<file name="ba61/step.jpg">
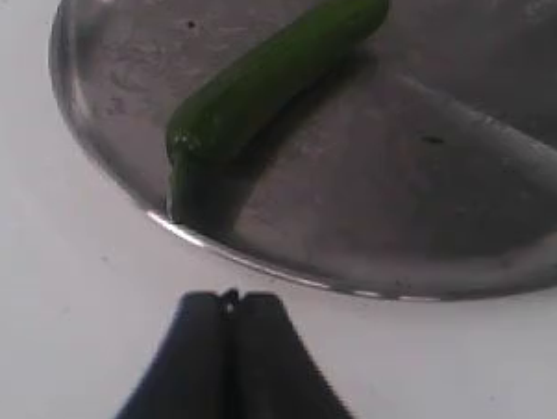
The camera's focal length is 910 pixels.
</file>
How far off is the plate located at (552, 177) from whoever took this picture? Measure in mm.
315 mm.
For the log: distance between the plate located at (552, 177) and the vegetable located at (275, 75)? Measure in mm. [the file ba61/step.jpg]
99 mm.
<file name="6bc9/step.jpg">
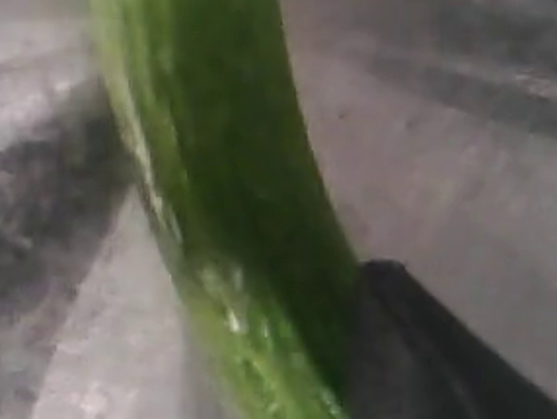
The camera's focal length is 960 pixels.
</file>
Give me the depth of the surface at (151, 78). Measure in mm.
113 mm.
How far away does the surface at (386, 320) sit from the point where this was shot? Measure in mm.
106 mm.
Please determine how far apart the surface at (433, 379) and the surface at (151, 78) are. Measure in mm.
46 mm.
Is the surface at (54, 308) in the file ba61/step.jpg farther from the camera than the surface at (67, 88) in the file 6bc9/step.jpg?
Yes.
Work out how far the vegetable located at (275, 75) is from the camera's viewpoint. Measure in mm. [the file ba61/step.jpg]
312 mm.
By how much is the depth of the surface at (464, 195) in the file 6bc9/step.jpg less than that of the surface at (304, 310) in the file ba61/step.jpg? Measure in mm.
107 mm.
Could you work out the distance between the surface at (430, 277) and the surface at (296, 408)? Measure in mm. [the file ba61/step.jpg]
197 mm.
